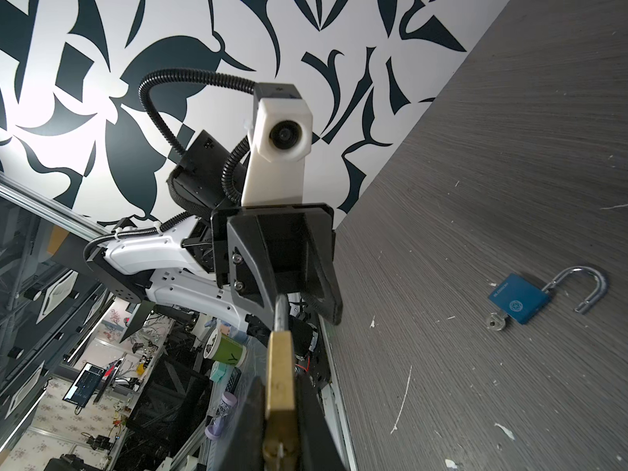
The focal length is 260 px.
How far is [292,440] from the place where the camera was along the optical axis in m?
0.067

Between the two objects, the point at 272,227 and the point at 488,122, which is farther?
the point at 488,122

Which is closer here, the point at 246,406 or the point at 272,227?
the point at 246,406

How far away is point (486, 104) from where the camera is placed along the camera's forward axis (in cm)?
48.3

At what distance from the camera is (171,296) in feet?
1.484

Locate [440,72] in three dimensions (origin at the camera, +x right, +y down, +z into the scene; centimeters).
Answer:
(29.4, -36.1, 67.3)

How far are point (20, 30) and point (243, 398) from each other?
0.927 metres

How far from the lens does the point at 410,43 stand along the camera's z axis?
0.637 meters

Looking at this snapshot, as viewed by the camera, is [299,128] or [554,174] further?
[554,174]

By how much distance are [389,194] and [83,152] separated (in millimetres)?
746

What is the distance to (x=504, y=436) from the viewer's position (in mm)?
252

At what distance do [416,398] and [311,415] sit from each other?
31.1cm

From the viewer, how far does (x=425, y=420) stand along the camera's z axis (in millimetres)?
306

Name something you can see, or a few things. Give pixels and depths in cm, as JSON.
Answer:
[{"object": "brass padlock", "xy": [278, 407], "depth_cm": 6.9}]

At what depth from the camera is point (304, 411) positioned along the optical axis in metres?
0.073

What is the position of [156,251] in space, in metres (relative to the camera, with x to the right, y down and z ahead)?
(-0.232, 0.023, 0.361)

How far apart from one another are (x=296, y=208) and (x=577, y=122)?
0.353m

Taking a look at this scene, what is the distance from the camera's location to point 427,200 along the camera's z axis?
48.2 cm
